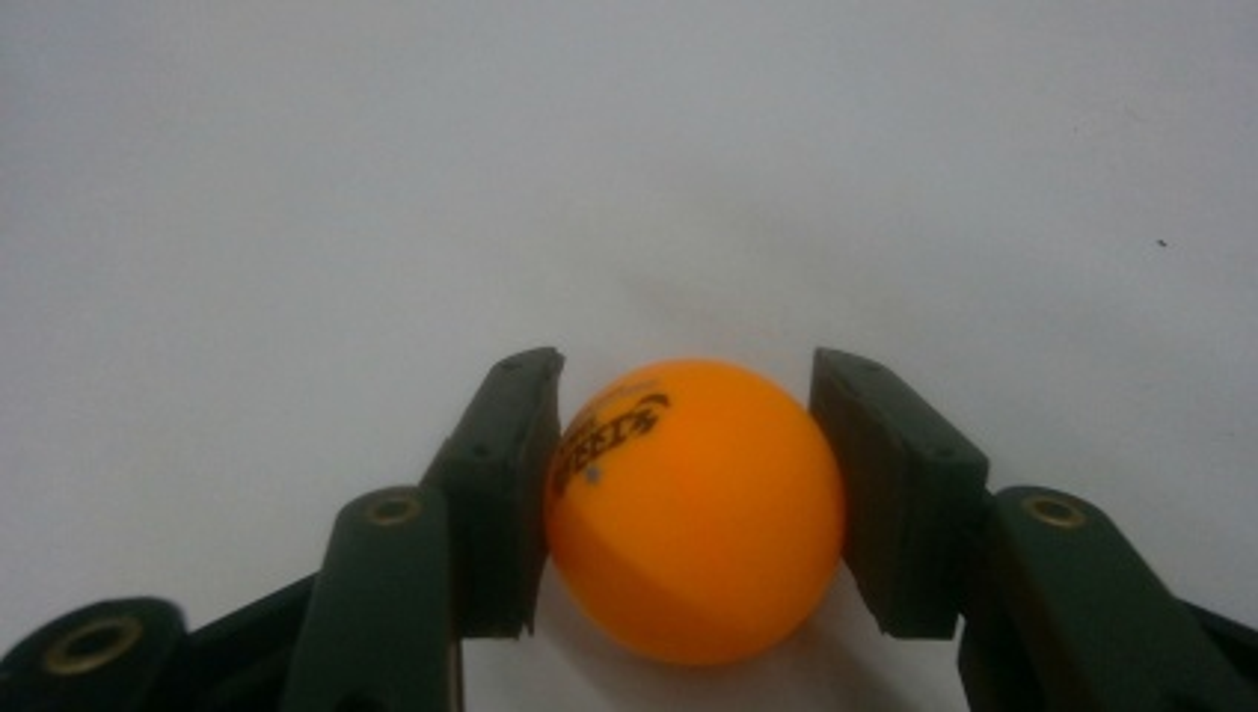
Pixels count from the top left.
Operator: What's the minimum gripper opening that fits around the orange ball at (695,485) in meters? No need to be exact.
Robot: A gripper closing on the orange ball at (695,485) needs an opening of about 0.04 m.
